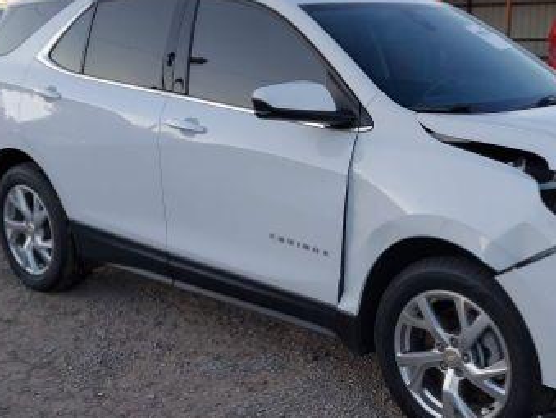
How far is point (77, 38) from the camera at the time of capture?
4894mm

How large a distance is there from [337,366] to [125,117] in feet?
5.45

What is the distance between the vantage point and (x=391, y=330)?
3316mm

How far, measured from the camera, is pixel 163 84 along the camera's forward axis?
14.0ft

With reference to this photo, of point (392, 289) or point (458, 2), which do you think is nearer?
point (392, 289)

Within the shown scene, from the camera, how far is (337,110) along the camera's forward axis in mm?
3388

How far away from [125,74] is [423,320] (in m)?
2.19

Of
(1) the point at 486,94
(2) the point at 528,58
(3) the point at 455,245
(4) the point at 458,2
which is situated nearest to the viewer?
(3) the point at 455,245

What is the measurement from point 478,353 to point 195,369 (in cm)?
158

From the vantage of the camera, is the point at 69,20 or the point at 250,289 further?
the point at 69,20

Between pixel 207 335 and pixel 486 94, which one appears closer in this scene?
pixel 486 94

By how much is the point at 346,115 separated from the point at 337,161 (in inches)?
7.5

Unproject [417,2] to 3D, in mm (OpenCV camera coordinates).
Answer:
(737, -1090, 4382)

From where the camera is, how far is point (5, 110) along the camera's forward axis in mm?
5226

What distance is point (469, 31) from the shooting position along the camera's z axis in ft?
14.1

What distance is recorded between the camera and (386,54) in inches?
146

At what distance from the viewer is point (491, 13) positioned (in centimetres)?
2794

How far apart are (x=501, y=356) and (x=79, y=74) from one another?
2894mm

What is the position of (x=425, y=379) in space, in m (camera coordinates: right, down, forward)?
(0.60, 0.70, 3.34)

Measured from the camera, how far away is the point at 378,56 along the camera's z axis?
3661mm

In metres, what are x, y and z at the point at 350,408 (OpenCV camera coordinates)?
(0.32, 0.89, 3.66)

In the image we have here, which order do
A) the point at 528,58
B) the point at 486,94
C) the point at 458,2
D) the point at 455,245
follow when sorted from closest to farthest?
the point at 455,245 → the point at 486,94 → the point at 528,58 → the point at 458,2

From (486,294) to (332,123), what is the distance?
0.96 metres
